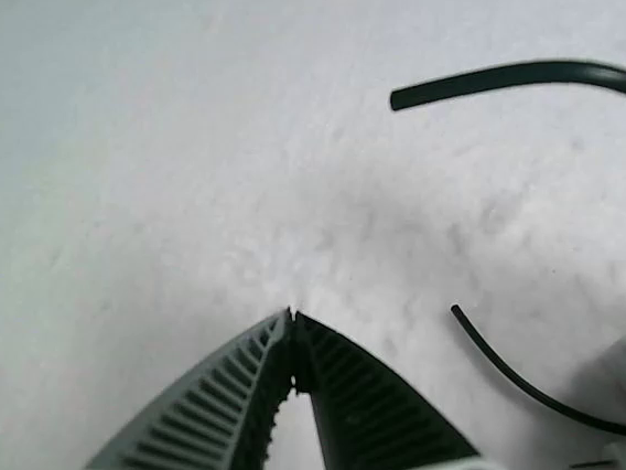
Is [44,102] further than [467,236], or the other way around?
[44,102]

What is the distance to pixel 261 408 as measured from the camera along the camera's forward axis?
0.314 ft

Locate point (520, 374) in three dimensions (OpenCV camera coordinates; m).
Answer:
(0.068, 0.046, 0.167)

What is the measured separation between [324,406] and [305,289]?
9.3 centimetres

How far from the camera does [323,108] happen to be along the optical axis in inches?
8.90

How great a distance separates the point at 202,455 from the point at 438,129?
0.17 metres

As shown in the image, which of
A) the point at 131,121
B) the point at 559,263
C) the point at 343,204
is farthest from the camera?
the point at 131,121

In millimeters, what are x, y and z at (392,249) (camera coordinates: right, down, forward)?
(31, 6, 193)

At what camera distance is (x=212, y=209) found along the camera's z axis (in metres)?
0.21

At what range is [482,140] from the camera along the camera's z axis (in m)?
0.21

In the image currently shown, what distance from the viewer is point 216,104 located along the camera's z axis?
0.24 m

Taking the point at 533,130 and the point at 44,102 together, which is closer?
the point at 533,130

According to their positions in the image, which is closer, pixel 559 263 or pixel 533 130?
pixel 559 263

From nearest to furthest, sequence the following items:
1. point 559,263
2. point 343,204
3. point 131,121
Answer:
point 559,263 → point 343,204 → point 131,121

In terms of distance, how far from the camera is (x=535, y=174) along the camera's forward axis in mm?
197

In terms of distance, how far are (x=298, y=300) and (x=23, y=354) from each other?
0.358ft

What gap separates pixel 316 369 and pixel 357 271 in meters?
0.09

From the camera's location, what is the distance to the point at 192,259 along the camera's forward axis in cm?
20.3

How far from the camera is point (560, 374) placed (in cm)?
16.5

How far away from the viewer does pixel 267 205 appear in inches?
8.24

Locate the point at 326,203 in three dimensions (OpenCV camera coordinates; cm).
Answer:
(0.6, -1.3, 20.6)

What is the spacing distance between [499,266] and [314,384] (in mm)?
105

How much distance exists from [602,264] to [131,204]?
0.617 ft
